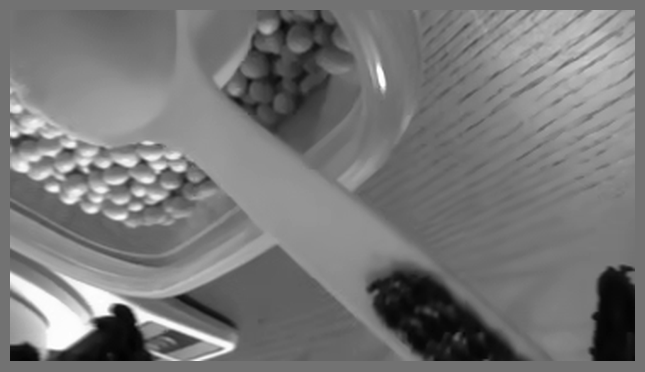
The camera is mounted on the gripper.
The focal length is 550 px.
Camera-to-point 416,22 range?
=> 8.8 cm.
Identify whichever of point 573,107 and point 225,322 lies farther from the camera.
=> Point 225,322.
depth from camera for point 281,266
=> 30.5 cm.
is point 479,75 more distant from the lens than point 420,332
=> Yes.
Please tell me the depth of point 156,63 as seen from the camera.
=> 11.5 cm.
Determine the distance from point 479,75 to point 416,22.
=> 9.2 cm.
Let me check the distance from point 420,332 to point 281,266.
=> 23.1 cm.
